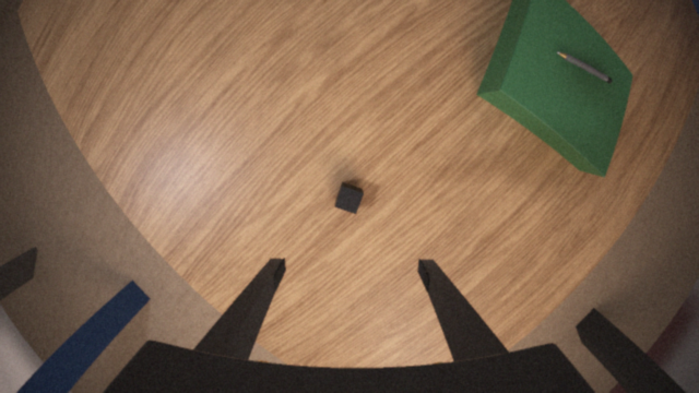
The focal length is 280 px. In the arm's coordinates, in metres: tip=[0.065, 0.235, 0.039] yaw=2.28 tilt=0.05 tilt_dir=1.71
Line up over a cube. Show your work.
Cube: pixel (348, 198)
Spot straight below the gripper: (346, 203)
Error right in the image ≈ 0.002 m
Error up in the image ≈ 0.005 m
Image right, in the arm's axes = (cos(yaw), sin(yaw)) = (cos(2.28), sin(2.28)) = (-0.651, 0.759)
Image up, in the arm's axes = (-sin(yaw), cos(yaw)) = (-0.759, -0.651)
Move = error right × image right + error up × image up = 0.002 × (-0.651, 0.759) + 0.005 × (-0.759, -0.651) = (-0.005, -0.002) m
Target = tip + move = (0.065, 0.235) + (-0.005, -0.002) = (0.060, 0.233) m
Length of the move = √((-0.005)² + (-0.002)²) = 0.005 m
Lined up to begin with (within 0.02 m)? 0.005 < 0.02, so yes
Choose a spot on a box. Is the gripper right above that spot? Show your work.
Box: pixel (558, 84)
Spot straight below the gripper: (346, 203)
Error right in the image ≈ 0.203 m
Error up in the image ≈ 0.124 m
Image right, in the arm's axes = (cos(yaw), sin(yaw)) = (cos(2.28), sin(2.28)) = (-0.651, 0.759)
Image up, in the arm's axes = (-sin(yaw), cos(yaw)) = (-0.759, -0.651)
Move = error right × image right + error up × image up = 0.203 × (-0.651, 0.759) + 0.124 × (-0.759, -0.651) = (-0.226, 0.073) m
Target = tip + move = (0.065, 0.235) + (-0.226, 0.073) = (-0.161, 0.308) m
Length of the move = √((-0.226)² + 0.073²) = 0.237 m
Lined up (within 0.02 m)? 0.237 ≥ 0.02, so no
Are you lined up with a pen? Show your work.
Pen: pixel (585, 67)
Spot straight below the gripper: (346, 203)
Error right in the image ≈ 0.240 m
Error up in the image ≈ 0.150 m
Image right, in the arm's axes = (cos(yaw), sin(yaw)) = (cos(2.28), sin(2.28)) = (-0.651, 0.759)
Image up, in the arm's axes = (-sin(yaw), cos(yaw)) = (-0.759, -0.651)
Move = error right × image right + error up × image up = 0.240 × (-0.651, 0.759) + 0.150 × (-0.759, -0.651) = (-0.270, 0.085) m
Target = tip + move = (0.065, 0.235) + (-0.270, 0.085) = (-0.205, 0.320) m
Length of the move = √((-0.270)² + 0.085²) = 0.283 m
Lined up (within 0.02 m)? 0.283 ≥ 0.02, so no
